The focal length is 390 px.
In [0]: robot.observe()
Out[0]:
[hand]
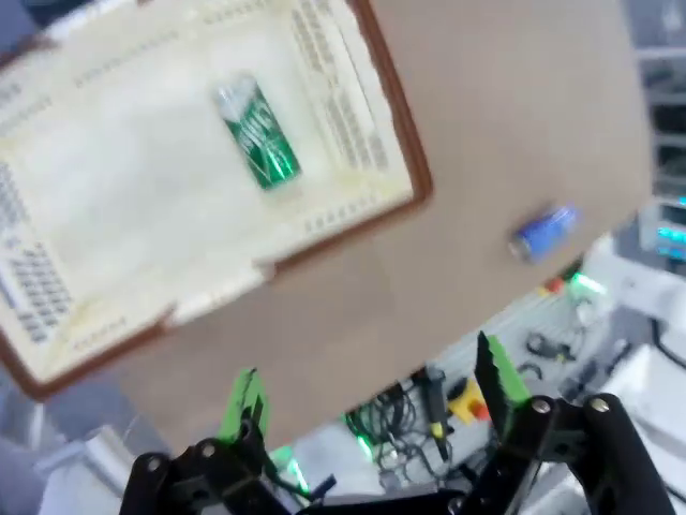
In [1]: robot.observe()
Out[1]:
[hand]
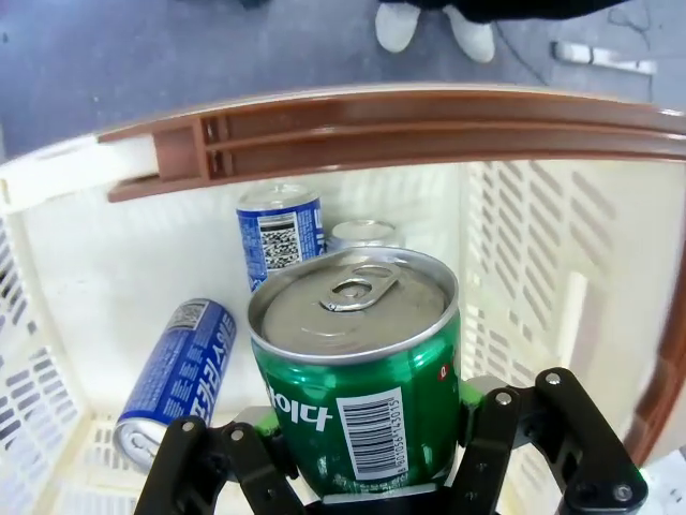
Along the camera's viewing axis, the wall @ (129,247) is 26 cm out.
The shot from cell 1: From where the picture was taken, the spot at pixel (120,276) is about 27 cm away.
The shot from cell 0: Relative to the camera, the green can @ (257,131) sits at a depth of 39 cm.
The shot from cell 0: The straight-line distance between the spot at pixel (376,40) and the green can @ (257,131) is 18 cm.
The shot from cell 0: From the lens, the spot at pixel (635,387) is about 106 cm away.
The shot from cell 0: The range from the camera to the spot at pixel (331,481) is 59 cm.
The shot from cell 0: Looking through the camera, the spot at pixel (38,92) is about 26 cm away.
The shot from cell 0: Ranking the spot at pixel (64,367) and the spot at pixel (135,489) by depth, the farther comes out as the spot at pixel (64,367).
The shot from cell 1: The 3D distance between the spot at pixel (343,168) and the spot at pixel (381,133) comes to 1 cm.
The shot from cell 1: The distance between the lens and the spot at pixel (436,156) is 6 cm.
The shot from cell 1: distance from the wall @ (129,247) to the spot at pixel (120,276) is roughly 3 cm
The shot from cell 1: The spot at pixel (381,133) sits 6 cm from the camera.
